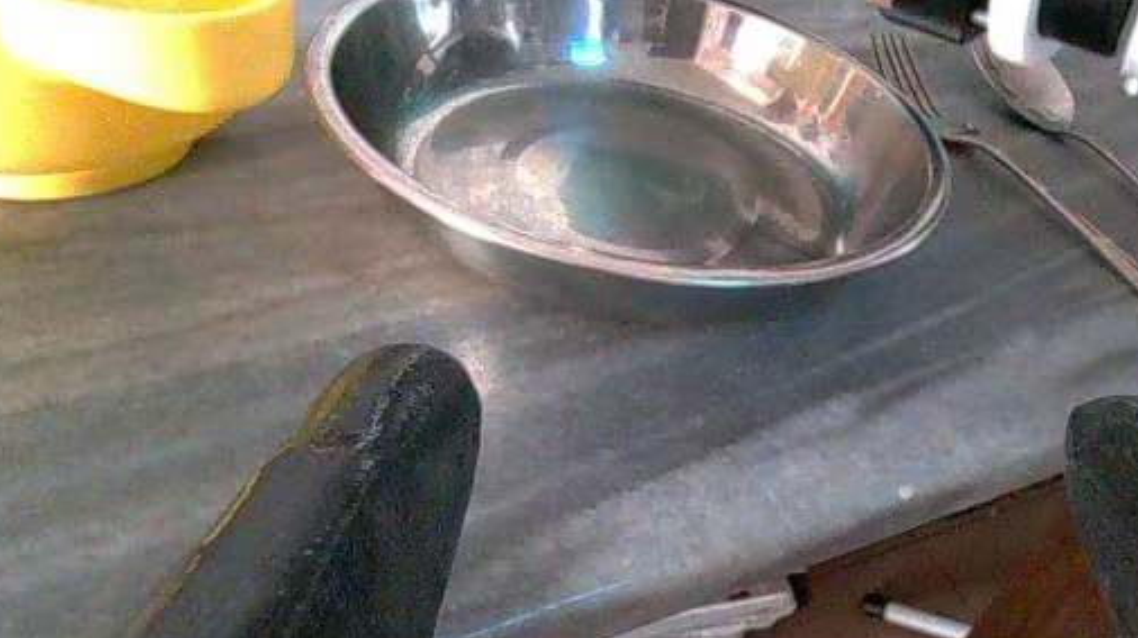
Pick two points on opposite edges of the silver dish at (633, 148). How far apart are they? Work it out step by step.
Actual size: about 14.9 cm
Endpoints: (308, 76), (938, 216)
Size in the image = sqrt((938 - 308)^2 + (216 - 76)^2) = 645 px
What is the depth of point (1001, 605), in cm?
63.4
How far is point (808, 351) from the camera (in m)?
0.216
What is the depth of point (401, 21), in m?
0.240
